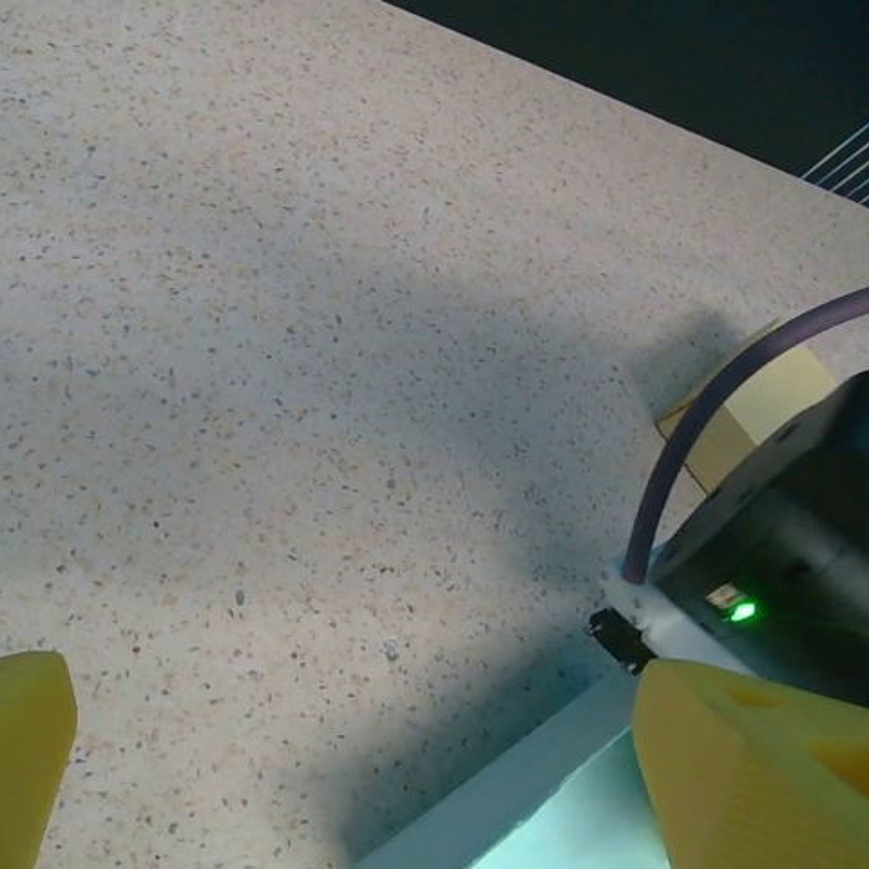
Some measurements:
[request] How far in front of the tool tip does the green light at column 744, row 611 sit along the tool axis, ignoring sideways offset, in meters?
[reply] ~0.054 meters
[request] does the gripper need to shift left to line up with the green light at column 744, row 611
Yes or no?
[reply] no
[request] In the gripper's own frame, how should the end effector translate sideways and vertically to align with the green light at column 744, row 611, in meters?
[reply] 0.086 meters right, 0.032 meters down
